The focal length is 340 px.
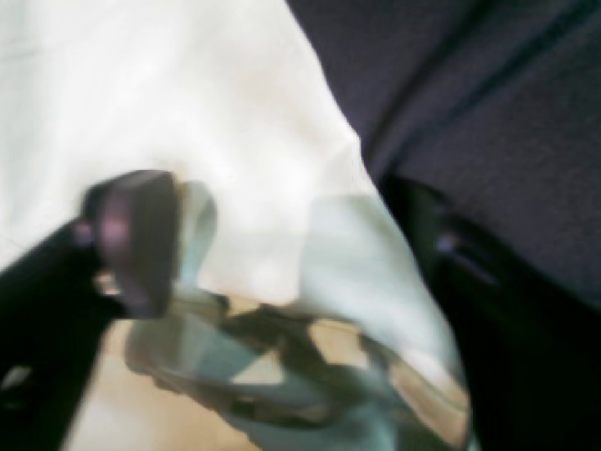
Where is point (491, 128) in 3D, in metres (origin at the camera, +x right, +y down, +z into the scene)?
(0.057, -0.029, 0.107)

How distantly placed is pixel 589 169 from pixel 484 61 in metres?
0.043

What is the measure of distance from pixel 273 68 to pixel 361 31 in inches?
1.22

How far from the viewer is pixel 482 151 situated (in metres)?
0.108

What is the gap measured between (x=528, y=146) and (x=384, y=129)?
41 millimetres

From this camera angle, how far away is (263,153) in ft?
0.341

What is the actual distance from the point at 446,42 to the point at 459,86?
1.3 centimetres

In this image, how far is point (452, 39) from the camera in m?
0.104

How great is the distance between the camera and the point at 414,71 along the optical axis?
107 mm

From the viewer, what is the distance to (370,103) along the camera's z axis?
11.1 centimetres

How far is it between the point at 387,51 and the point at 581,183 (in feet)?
0.225

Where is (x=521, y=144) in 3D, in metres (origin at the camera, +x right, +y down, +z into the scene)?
(0.065, -0.024, 0.106)

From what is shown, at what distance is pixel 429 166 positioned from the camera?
0.365 ft

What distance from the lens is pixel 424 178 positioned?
0.112 meters

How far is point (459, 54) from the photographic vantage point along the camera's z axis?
105mm

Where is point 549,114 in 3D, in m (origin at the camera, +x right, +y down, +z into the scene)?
(0.071, -0.032, 0.104)

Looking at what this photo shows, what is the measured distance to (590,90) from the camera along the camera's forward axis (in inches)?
3.99

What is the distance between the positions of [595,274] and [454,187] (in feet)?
0.158
